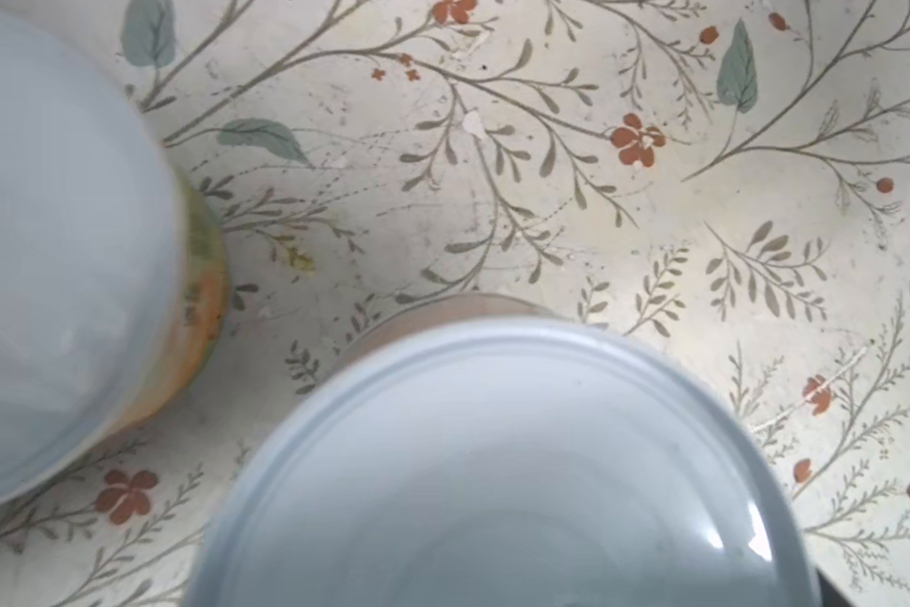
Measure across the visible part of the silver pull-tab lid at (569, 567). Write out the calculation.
Physical size: about 7.2 cm
Edges: (196, 567), (812, 567)
Size in the image = 812 - 196 = 616 px
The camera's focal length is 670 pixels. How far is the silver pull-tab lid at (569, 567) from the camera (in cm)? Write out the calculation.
Depth = focal length * physical size / size in the image = 670 * 7.2 / 616 = 7.8 cm
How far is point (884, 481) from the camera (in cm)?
23.7
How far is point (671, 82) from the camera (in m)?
0.238
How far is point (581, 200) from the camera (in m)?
0.222
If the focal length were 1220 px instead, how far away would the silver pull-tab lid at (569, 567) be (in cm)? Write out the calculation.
Depth = focal length * physical size / size in the image = 1220 * 7.2 / 616 = 14.3 cm
